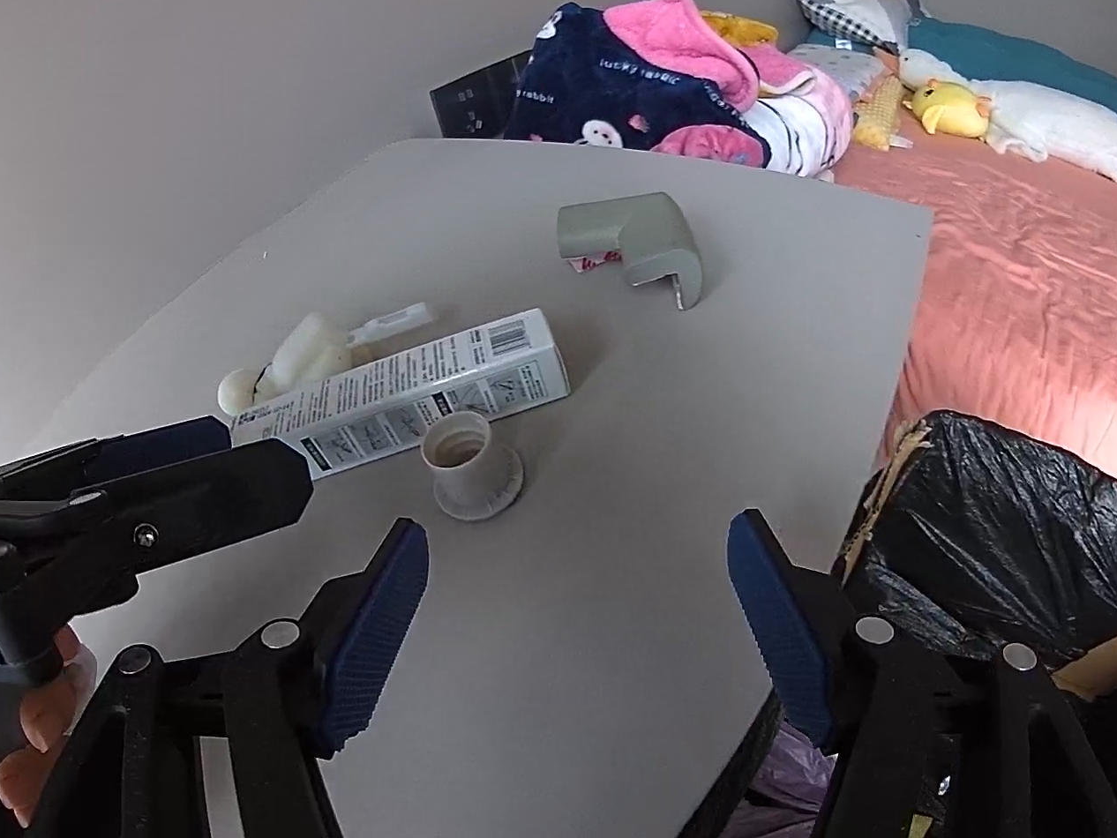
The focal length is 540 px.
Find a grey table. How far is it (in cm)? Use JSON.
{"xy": [594, 677], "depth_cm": 13.6}
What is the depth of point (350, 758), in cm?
12.4
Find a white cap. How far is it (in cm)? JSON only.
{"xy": [475, 465], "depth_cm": 16.4}
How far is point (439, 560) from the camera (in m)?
0.170
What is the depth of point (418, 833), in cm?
10.7
